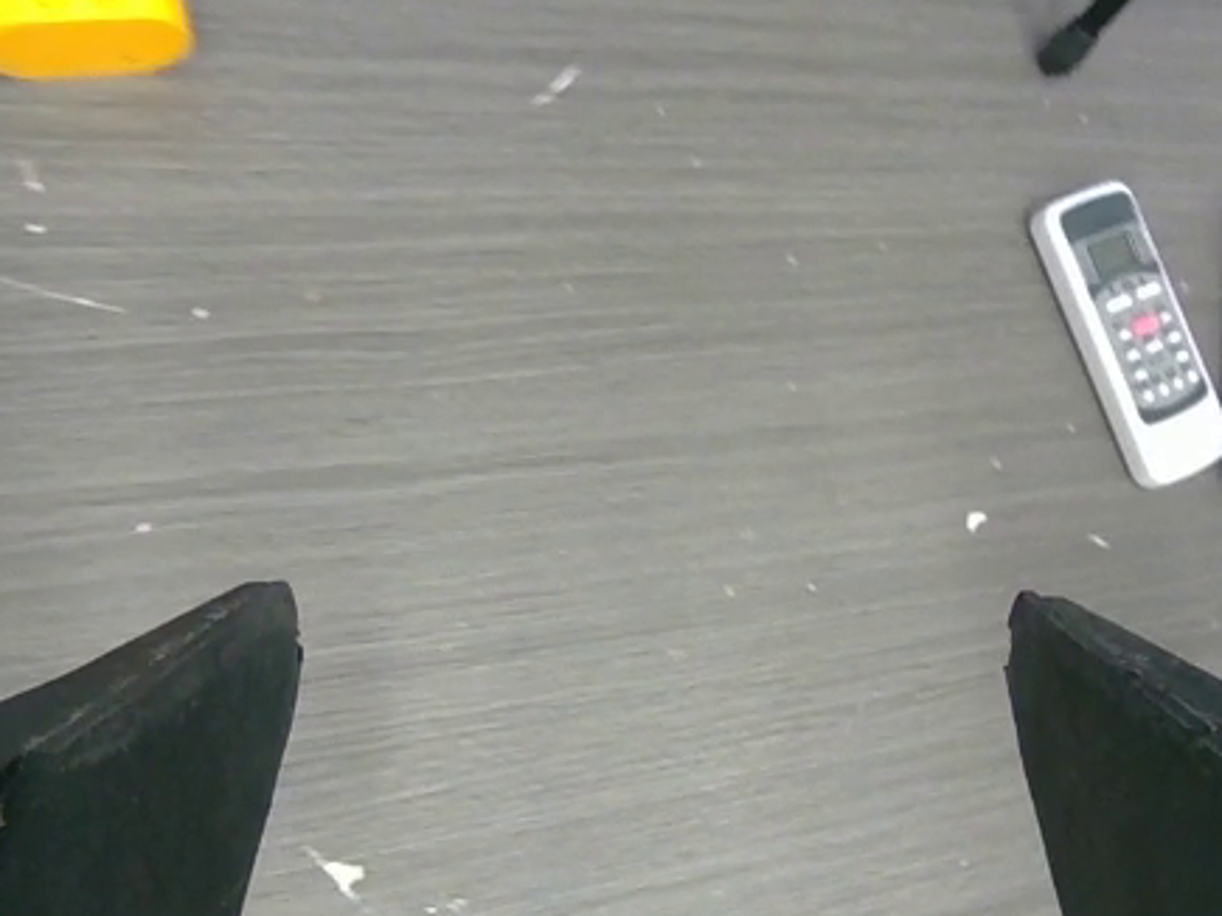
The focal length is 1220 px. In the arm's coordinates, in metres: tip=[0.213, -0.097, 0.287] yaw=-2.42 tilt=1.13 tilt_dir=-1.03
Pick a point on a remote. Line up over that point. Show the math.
Remote: pixel (1113, 288)
Where the gripper would land: (348, 698)
Gap right in the picture ≈ 0.314 m
Gap up in the picture ≈ 0.182 m
Picture right, in the arm's axes = (cos(yaw), sin(yaw)) = (cos(-2.42), sin(-2.42)) = (-0.751, -0.661)
Picture up, in the arm's axes = (-sin(yaw), cos(yaw)) = (0.661, -0.751)
Move = gap right * picture right + gap up * picture up = 0.314 * (-0.751, -0.661) + 0.182 * (0.661, -0.751) = (-0.116, -0.344) m
New position = tip + move = (0.213, -0.097) + (-0.116, -0.344) = (0.097, -0.441) m
Length of the move = sqrt((-0.116)^2 + (-0.344)^2) = 0.363 m
Already lined up (within 0.02 m)? 0.363 >= 0.02, so no
